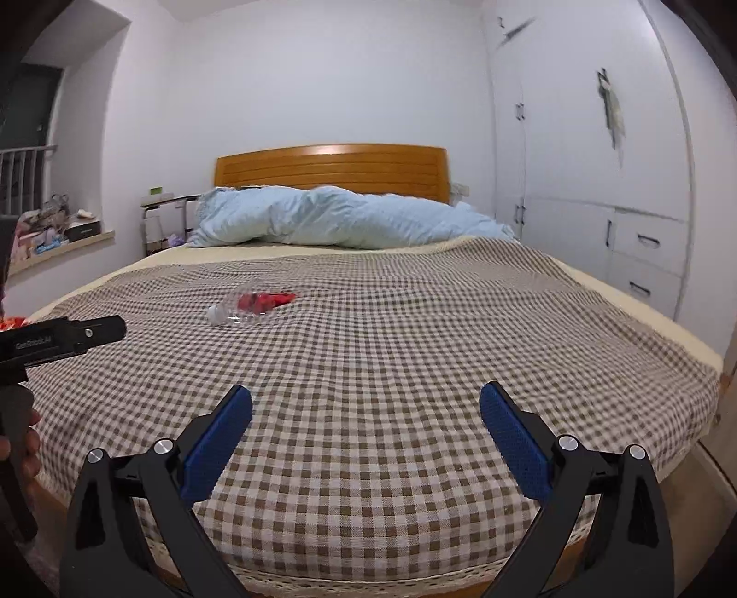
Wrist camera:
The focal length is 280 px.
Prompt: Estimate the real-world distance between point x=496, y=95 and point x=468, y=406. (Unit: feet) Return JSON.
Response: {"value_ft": 8.4}

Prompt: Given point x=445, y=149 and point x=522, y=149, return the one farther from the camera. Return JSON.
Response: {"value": "point x=445, y=149"}

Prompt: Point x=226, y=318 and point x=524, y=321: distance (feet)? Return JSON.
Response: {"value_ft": 1.5}

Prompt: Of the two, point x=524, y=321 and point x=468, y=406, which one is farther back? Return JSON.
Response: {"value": "point x=524, y=321"}

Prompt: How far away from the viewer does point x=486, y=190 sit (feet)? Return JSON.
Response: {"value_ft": 6.7}

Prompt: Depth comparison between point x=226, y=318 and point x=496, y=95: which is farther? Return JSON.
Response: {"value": "point x=496, y=95"}

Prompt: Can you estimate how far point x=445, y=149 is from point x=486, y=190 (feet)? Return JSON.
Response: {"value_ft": 1.6}

